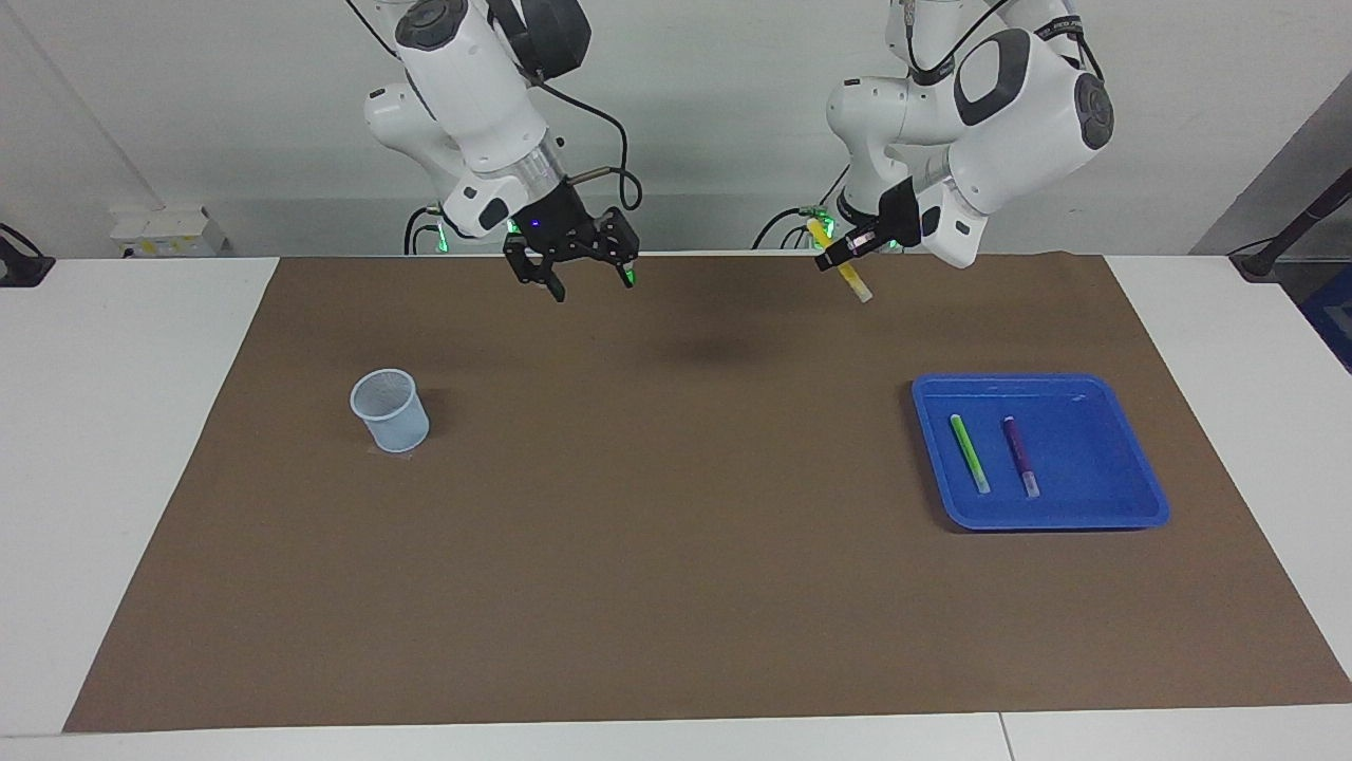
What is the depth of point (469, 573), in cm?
88.7
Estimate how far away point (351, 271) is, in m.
1.207
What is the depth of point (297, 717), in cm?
77.9
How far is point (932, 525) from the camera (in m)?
0.933
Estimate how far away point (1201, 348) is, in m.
1.148
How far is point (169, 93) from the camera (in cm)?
158.5
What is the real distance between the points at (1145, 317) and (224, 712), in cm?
154.5
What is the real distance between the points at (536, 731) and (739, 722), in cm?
24.5
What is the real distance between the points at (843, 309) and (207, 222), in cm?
182.9
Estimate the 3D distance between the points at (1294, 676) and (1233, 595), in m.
0.107
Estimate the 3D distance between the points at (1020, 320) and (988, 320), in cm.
6.1
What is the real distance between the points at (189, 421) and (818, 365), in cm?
101.2
